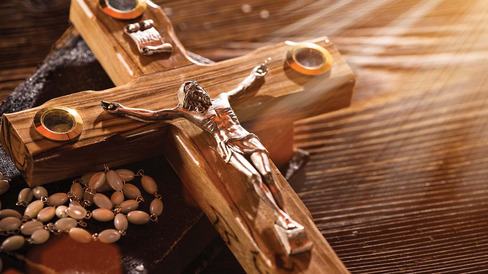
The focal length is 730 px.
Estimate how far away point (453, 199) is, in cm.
29.9
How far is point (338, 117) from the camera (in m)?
0.345
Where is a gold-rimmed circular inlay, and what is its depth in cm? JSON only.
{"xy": [58, 123], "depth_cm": 26.2}
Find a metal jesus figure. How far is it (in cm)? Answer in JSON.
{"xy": [223, 134], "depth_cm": 25.9}
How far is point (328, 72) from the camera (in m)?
0.301
